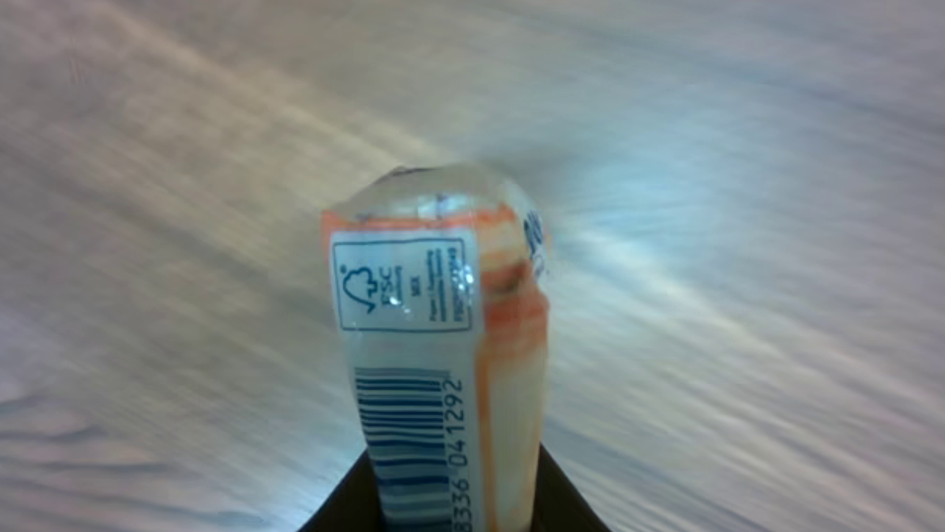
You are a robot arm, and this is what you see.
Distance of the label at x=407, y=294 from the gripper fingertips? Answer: Around 5.2 cm.
